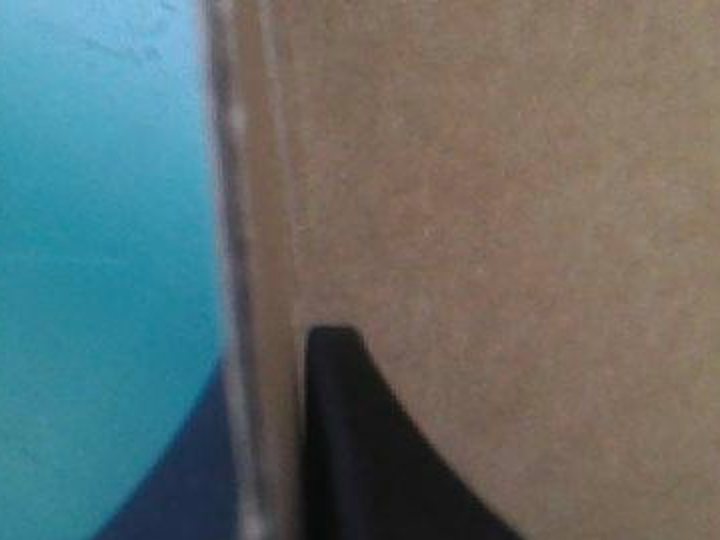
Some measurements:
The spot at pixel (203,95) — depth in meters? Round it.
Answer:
Somewhere near 0.38 m.
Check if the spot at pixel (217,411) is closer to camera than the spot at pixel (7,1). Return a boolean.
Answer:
True
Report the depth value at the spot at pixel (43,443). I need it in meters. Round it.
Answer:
Somewhere near 0.40 m.
